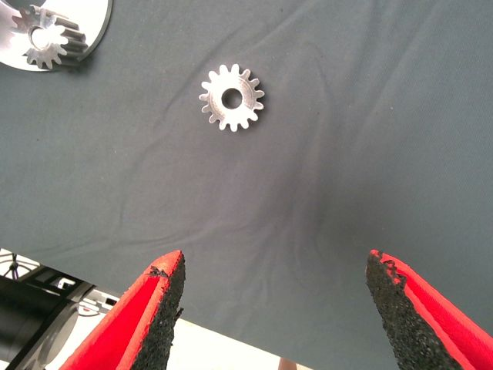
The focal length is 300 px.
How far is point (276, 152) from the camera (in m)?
0.265
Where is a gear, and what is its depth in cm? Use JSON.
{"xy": [225, 81], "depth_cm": 23.7}
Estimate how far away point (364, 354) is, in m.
0.334
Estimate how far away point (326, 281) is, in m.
0.306
